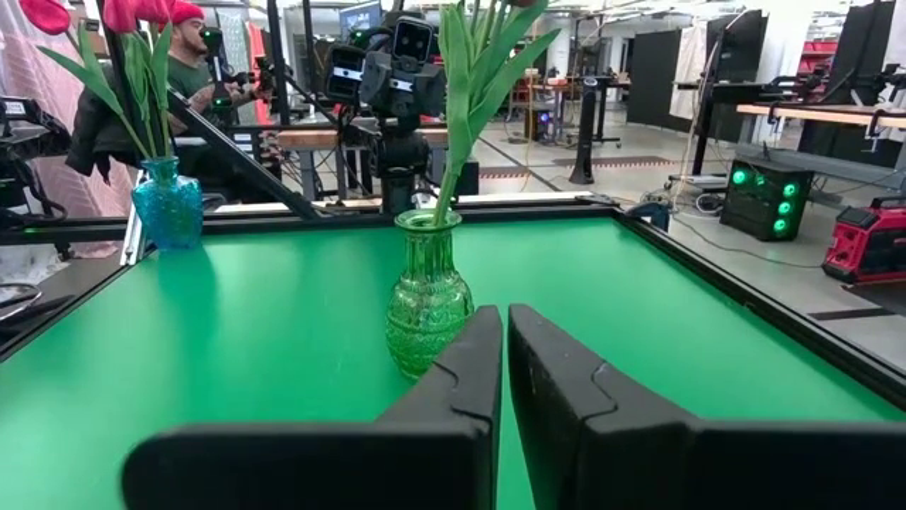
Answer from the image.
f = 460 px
Which direction would be a mistaken instruction for sliding from the small blue vase near (167, 193) over to the green vase near (432, 306) in this image, right or left? Left
Would the small blue vase near (167, 193) sit on the left once the photo is rotated through 180 degrees? No
In a depth image where larger numbers mean farther from the camera, which would have the larger value, the small blue vase near (167, 193) or the green vase near (432, 306)? The small blue vase
In a re-render with exponential distance fog, which would show weaker contrast, the green vase near (432, 306) or the small blue vase near (167, 193)? The small blue vase
